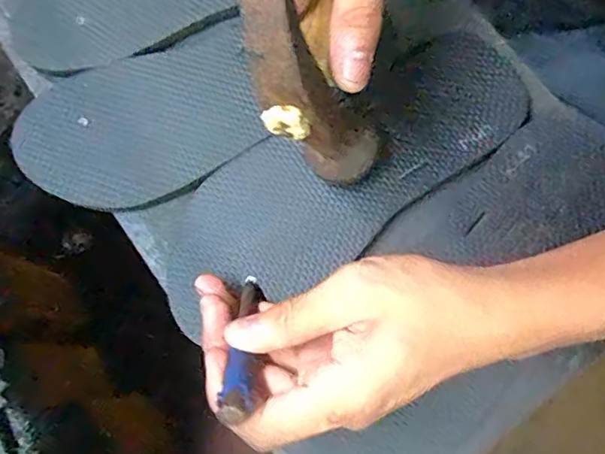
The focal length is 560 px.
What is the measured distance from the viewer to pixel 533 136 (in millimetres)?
333

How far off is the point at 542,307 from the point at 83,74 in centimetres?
30.7

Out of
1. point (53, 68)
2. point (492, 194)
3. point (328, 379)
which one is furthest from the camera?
point (53, 68)

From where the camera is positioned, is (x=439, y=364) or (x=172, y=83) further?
(x=172, y=83)

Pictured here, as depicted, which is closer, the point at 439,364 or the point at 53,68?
the point at 439,364

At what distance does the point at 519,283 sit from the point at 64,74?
30.5cm

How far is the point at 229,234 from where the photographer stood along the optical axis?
0.330 metres

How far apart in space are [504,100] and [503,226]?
0.081m

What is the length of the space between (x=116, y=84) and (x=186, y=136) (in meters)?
0.061

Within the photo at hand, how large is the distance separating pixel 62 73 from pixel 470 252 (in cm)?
28.2

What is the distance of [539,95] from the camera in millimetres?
344

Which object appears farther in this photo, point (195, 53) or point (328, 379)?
point (195, 53)

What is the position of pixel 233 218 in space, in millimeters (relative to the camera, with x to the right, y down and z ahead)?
(-41, -5, 333)

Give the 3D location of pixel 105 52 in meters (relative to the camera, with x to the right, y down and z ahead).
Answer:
(-0.129, -0.114, 0.365)

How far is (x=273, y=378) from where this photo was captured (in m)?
0.265

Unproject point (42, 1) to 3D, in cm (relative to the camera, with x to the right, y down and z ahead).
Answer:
(-17.6, -15.3, 37.8)

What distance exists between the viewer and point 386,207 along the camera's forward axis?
1.076ft

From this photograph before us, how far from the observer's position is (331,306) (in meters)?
0.251

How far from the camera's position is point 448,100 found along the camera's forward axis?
343 millimetres

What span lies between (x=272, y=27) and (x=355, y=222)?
0.143m

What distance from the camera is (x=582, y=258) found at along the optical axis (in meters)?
0.262

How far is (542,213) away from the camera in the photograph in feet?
1.047

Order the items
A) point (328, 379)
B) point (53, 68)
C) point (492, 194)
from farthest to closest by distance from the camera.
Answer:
1. point (53, 68)
2. point (492, 194)
3. point (328, 379)
